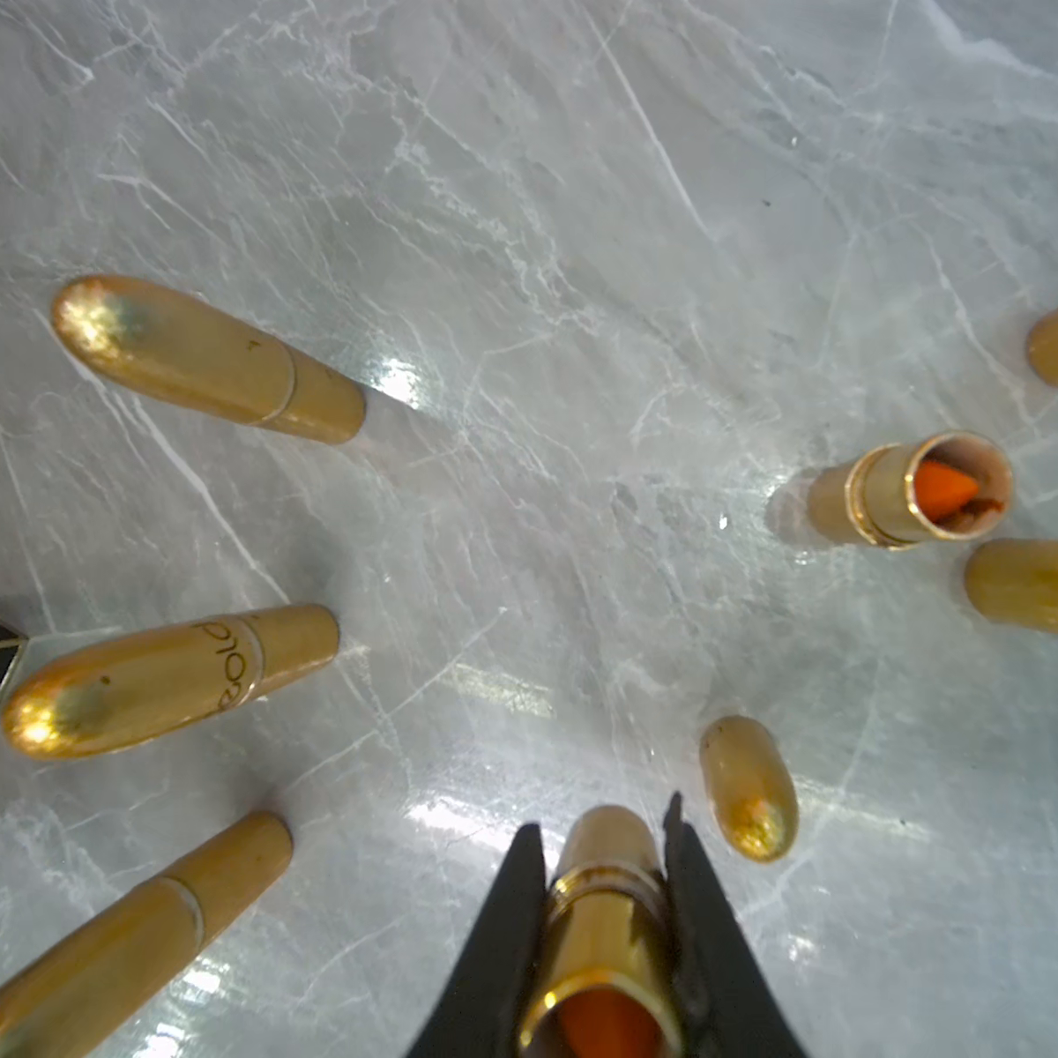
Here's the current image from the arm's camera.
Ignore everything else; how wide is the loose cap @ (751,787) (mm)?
17 millimetres
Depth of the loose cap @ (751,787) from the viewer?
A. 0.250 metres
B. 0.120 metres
B
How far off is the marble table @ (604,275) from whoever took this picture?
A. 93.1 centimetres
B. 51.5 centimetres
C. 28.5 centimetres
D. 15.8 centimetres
D
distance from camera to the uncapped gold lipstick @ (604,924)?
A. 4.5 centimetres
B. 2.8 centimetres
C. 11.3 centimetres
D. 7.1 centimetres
D
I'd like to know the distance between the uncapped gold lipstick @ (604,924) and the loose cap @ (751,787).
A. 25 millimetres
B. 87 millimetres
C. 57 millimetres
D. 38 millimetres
C
